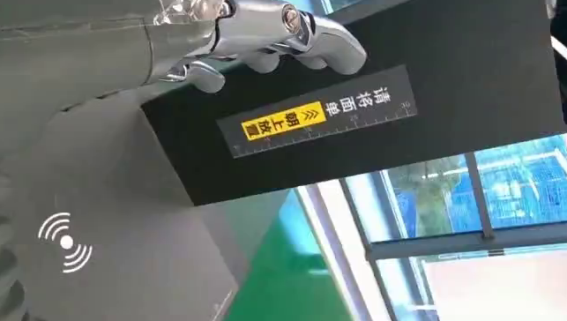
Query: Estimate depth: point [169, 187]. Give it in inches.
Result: 18.1 inches
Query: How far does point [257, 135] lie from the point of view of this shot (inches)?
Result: 16.1 inches
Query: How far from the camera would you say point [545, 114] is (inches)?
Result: 12.2 inches
